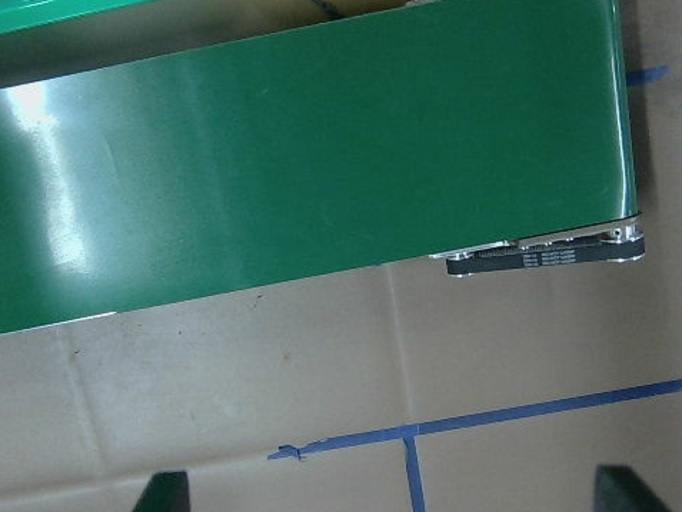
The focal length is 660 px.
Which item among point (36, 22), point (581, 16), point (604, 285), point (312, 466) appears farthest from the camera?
point (312, 466)

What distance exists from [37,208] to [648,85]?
418 millimetres

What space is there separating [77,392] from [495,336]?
0.326 metres

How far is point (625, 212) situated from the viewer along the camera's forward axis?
0.412 metres

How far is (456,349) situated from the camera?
0.512 metres

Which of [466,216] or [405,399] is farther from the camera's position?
[405,399]

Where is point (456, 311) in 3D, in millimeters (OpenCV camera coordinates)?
(88, 42, 504)

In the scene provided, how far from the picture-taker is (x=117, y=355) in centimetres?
50.9

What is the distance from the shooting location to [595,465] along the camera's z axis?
1.770 feet

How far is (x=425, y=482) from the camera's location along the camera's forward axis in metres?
0.542

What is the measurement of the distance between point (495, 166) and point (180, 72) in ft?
0.648

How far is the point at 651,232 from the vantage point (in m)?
0.490

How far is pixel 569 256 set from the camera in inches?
16.90

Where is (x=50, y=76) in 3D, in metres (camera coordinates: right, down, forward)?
(-0.201, -0.124, 0.455)

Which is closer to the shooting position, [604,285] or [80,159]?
[80,159]

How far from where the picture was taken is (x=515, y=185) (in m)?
0.407

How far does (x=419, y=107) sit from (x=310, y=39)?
7.6 centimetres

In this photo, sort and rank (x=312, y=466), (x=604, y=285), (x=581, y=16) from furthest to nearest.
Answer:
1. (x=312, y=466)
2. (x=604, y=285)
3. (x=581, y=16)

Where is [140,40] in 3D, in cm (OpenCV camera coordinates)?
(-13.7, -14.8, 45.0)

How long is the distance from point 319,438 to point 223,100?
280 millimetres

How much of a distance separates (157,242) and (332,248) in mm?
109

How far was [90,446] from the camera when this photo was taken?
52.9 cm
